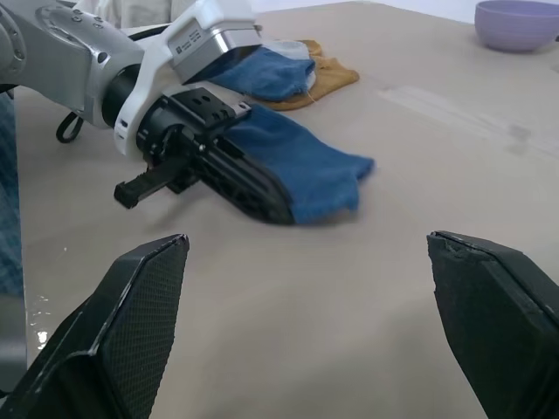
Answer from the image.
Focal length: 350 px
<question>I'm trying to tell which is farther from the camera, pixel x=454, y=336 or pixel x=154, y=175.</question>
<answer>pixel x=154, y=175</answer>
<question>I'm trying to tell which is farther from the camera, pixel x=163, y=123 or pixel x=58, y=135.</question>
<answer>pixel x=58, y=135</answer>
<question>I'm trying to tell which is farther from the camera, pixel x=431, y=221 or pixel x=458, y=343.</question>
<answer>pixel x=431, y=221</answer>
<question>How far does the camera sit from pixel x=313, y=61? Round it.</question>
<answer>38 cm</answer>
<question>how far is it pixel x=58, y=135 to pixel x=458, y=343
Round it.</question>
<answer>35 cm</answer>
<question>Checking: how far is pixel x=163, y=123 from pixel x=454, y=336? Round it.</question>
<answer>19 cm</answer>
